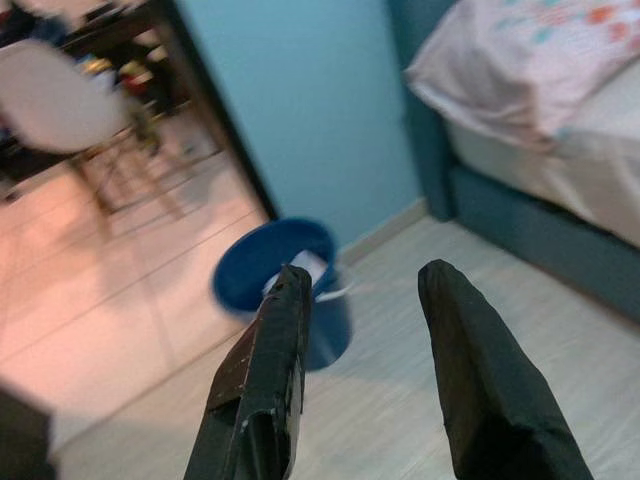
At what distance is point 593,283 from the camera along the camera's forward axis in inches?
33.63

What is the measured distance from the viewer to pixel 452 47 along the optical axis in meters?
0.816

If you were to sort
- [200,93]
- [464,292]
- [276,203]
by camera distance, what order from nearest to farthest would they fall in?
[464,292] < [200,93] < [276,203]

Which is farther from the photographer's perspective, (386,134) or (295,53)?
(386,134)

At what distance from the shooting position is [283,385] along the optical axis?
0.065m

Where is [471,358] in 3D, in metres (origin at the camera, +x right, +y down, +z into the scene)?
(0.026, 0.021, 0.071)

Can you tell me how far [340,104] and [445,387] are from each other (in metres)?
0.933

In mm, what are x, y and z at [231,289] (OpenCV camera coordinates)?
(-217, 122, 980)

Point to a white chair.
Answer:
[60, 101]

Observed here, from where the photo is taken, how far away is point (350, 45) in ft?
2.917

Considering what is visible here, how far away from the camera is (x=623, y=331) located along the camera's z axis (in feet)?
2.800

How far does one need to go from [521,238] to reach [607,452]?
45.0cm

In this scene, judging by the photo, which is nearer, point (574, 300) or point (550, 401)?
point (550, 401)

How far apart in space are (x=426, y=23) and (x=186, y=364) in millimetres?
1060

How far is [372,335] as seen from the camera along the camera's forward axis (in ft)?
3.394

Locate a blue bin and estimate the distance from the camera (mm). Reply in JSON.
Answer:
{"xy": [243, 268], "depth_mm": 1022}

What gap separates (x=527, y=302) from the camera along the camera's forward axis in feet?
3.154

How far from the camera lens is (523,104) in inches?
27.84

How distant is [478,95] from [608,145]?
25.1cm
